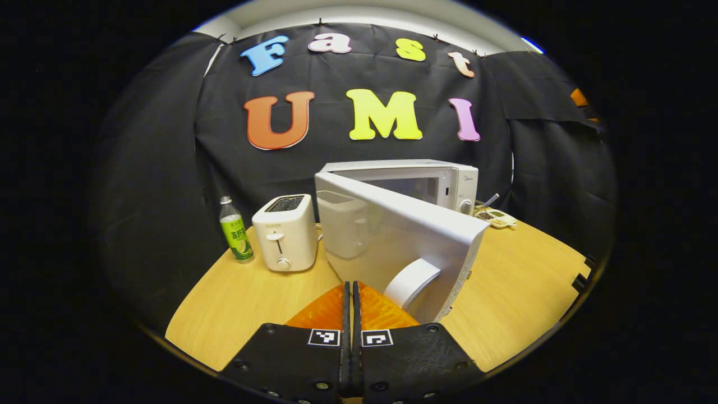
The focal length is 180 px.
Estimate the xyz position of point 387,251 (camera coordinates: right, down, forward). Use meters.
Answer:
(0.029, 0.050, 0.164)

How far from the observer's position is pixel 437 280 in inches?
4.43

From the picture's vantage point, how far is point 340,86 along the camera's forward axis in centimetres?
62.3

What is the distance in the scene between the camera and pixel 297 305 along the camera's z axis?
0.870 feet

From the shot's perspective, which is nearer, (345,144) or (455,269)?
(455,269)

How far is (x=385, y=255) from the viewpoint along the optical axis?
167 mm

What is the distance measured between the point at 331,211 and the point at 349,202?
0.250ft

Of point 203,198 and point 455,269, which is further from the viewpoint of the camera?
point 203,198

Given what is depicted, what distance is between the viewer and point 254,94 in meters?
0.532

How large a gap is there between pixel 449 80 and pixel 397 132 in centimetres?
53.3

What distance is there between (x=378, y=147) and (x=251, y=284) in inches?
27.85

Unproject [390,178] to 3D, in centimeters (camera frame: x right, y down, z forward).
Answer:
(7.1, -6.4, 37.4)

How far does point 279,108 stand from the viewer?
1.913 feet

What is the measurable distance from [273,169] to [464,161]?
0.901m

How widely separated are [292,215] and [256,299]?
8.41 inches

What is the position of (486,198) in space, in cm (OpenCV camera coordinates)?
(74.4, -3.8, 84.0)

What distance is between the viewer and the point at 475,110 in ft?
2.328

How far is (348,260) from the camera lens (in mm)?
265

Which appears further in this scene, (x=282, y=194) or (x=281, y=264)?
(x=282, y=194)

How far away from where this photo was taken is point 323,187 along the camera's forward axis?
297 millimetres

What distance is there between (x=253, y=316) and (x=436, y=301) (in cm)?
30.4

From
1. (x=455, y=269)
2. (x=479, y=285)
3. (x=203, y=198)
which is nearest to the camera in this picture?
(x=455, y=269)

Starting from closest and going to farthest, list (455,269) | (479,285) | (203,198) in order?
(455,269), (479,285), (203,198)
